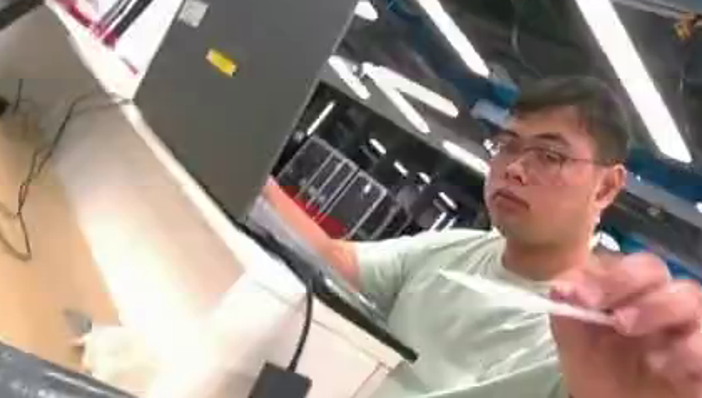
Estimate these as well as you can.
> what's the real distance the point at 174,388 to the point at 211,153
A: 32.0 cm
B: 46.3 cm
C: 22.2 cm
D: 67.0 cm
C
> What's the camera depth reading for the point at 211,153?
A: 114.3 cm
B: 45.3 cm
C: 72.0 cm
C
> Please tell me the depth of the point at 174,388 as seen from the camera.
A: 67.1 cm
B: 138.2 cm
A
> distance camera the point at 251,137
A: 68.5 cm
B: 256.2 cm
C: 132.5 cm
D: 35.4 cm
A
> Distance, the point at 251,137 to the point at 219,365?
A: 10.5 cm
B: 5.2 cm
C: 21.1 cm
C
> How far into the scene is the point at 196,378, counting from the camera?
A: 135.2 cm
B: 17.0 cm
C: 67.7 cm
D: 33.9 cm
C
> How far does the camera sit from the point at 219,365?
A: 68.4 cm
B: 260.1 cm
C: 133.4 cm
A
